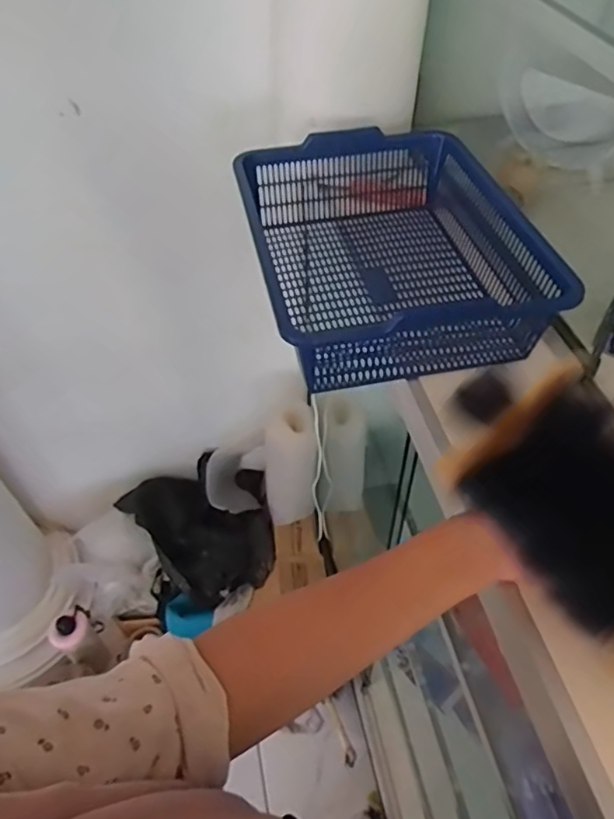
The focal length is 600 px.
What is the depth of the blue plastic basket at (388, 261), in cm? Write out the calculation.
Endpoints: (280, 336), (563, 261)
Real span ≈ 30.9 cm
Span in the image = √((563 - 280)² + (336 - 261)²) = 293 px
Distance = focal length · real span / span in the image = 600 · 30.9 / 293 = 63.3 cm
